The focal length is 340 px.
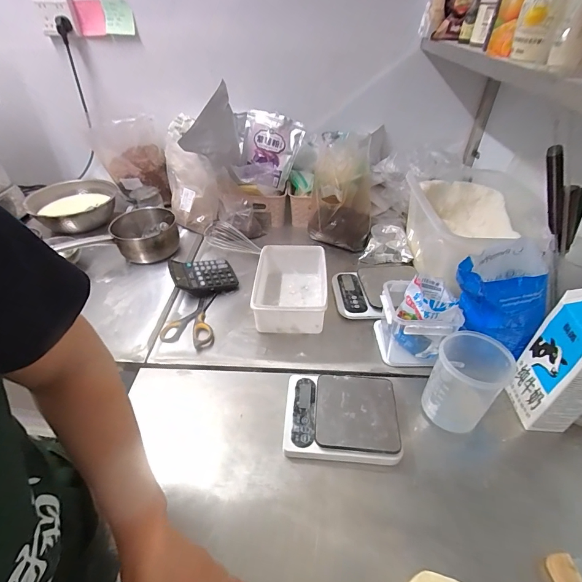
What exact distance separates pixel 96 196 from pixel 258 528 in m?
1.041

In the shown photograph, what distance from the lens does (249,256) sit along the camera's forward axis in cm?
88.2

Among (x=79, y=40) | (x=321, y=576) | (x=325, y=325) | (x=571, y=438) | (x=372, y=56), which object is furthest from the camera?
(x=79, y=40)

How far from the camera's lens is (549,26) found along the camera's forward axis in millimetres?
434

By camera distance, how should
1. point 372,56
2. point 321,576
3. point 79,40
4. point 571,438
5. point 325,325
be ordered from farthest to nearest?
point 79,40, point 372,56, point 325,325, point 571,438, point 321,576

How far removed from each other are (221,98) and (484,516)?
3.081 ft

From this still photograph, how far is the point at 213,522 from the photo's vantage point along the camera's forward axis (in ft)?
1.472

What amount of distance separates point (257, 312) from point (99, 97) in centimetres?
83.4

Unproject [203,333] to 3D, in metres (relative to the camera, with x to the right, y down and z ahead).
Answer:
(-0.175, 0.084, 0.684)

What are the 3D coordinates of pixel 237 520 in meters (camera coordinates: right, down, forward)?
(-0.070, 0.304, 0.451)

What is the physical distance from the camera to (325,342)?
2.221ft

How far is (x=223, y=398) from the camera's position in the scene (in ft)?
1.902

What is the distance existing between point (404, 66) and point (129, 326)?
926 millimetres

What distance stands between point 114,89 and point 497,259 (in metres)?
1.084

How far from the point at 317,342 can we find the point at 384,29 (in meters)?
0.659

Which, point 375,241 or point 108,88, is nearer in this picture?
point 375,241

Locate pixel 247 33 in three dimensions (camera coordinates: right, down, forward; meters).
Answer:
(-0.108, -0.641, 0.848)

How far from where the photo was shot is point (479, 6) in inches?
25.33

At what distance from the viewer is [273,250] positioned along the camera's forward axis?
0.808 meters

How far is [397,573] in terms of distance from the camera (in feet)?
1.331

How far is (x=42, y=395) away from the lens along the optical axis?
1.127ft

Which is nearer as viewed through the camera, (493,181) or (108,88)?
(493,181)
